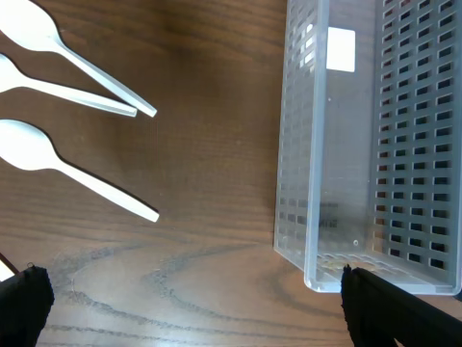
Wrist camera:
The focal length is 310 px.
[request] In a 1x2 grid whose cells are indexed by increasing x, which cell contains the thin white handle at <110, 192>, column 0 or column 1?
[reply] column 0
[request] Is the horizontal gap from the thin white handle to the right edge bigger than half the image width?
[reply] yes
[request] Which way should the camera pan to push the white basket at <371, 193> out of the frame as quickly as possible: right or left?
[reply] left
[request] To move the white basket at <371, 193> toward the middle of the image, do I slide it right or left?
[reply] left
